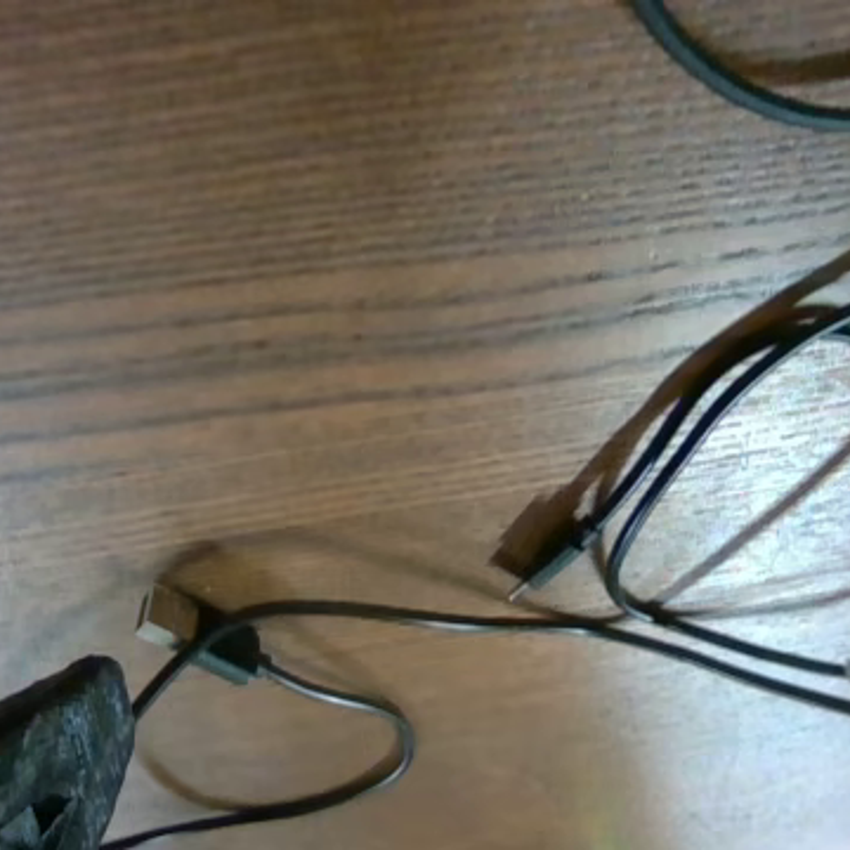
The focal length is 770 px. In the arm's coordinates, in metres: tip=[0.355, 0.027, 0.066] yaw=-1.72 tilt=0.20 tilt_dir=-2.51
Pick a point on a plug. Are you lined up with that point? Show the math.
Plug: at (178, 617)
Spot straight below the gripper: (457, 398)
Gap right in the picture: about -0.065 m
Gap up in the picture: about -0.050 m
Picture right, in the arm's axes = (cos(yaw), sin(yaw)) = (cos(-1.72), sin(-1.72)) = (-0.149, -0.989)
Picture up, in the arm's axes = (-sin(yaw), cos(yaw)) = (0.989, -0.149)
Move = gap right * picture right + gap up * picture up = -0.065 * (-0.149, -0.989) + (-0.050) * (0.989, -0.149) = (-0.040, 0.072) m
New position = tip + move = (0.355, 0.027) + (-0.040, 0.072) = (0.315, 0.099) m
Distance to move = sqrt((-0.040)^2 + 0.072^2) = 0.082 m
Lined up (within 0.02 m)? 0.082 >= 0.02, so no
